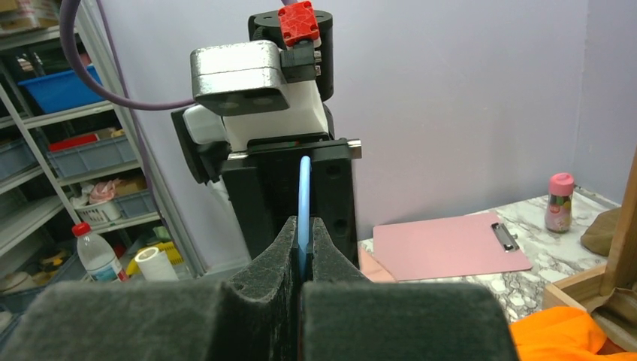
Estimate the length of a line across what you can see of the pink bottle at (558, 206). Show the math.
Actual size: about 13.1 cm
Endpoints: (557, 232), (561, 173)
Size in pixels = sqrt((561 - 557)^2 + (232 - 173)^2) = 59 px
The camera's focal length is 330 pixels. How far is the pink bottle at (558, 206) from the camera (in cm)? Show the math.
Distance from the camera = focal length * actual size / size in pixels = 330 * 13.1 / 59 = 73.3 cm
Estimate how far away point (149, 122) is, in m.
0.708
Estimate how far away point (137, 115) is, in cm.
69.8
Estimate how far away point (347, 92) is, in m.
0.739
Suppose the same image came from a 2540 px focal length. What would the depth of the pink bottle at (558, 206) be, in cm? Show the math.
Distance from the camera = focal length * actual size / size in pixels = 2540 * 13.1 / 59 = 564.0 cm
